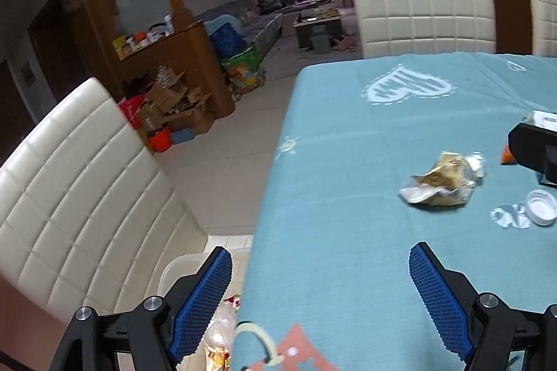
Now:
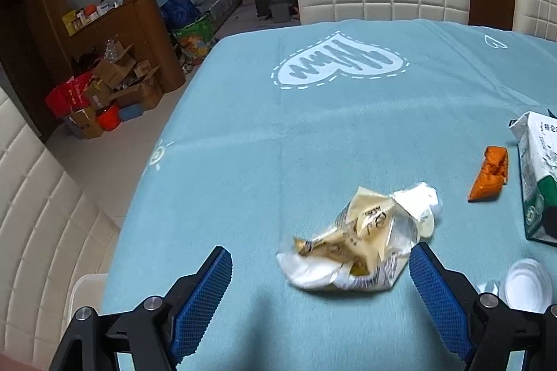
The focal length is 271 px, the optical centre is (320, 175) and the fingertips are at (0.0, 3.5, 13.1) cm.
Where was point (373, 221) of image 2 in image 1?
[452, 166]
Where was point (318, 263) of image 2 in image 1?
[425, 188]
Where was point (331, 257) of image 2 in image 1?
[432, 184]
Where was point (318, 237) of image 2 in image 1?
[426, 174]
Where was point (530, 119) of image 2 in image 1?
[535, 115]
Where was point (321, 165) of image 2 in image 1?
[413, 147]
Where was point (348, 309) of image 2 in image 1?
[442, 217]
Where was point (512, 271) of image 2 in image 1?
[531, 198]
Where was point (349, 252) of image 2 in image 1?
[442, 178]
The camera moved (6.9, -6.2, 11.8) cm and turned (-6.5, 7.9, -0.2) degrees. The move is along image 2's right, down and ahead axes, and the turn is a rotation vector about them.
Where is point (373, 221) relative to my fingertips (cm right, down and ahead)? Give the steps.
Match in image 1: (452, 166)
Lens distortion: large, but it has little effect on this depth
With the camera's turn undone = (452, 166) rotated by (6.5, -7.9, 0.2) degrees = (410, 137)
Shift in y = 137 − 221 = -84 px
Pixels from centre = 137 − 175 = -38 px
Depth = (focal length × move down − pixels from centre × move ahead) / shift = (271 × (-6.2) − (-38) × 11.8) / (-84) = (-1680.2 − (-448.4)) / (-84) = -1231.8 / (-84) = 14.7 cm
Right of the camera = (x − centre x) × depth / focal length = (373 − 320) × 14.7 / 271 = 2.9 cm
Down from the camera = (y − centre y) × depth / focal length = (221 − 175) × 14.7 / 271 = 2.5 cm
Offset = (right, down, depth) − fingertips = (2.9, 2.5, 14.7) − (0.0, 3.5, 13.1) = (2.9, -1.0, 1.6) cm
If I closed now, would that point be between the fingertips? no
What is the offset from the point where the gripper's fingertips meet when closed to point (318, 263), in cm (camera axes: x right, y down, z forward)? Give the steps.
Match in image 1: (425, 188)
Lens distortion: small
With the camera's turn undone = (425, 188) rotated by (6.5, -7.9, 0.2) degrees = (384, 158)
Shift in y = 158 − 263 = -105 px
Pixels from centre = 158 − 175 = -17 px
Depth = (focal length × move down − pixels from centre × move ahead) / shift = (271 × (-6.2) − (-17) × 11.8) / (-105) = (-1680.2 − (-200.6)) / (-105) = -1479.6 / (-105) = 14.1 cm
Right of the camera ≈ -0.1 cm
Down from the camera ≈ 4.8 cm
Offset = (right, down, depth) − fingertips = (-0.1, 4.8, 14.1) − (0.0, 3.5, 13.1) = (-0.1, 1.3, 1.0) cm
If I closed now, would that point be between the fingertips? maybe
